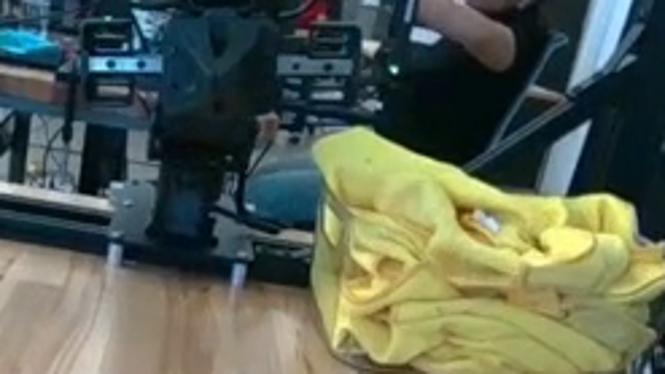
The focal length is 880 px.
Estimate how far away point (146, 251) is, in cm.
75.4
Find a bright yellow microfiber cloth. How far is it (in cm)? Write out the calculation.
Pixel: (483, 283)
Edges: (320, 232), (648, 321)
Size in pixels = √((648 - 320)² + (321 - 232)²) = 340 px
Actual size ≈ 24.1 cm
Distance from the camera = focal length × actual size / size in pixels = 880 × 24.1 / 340 = 62.4 cm
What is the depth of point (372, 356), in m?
0.62
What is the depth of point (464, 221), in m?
0.63
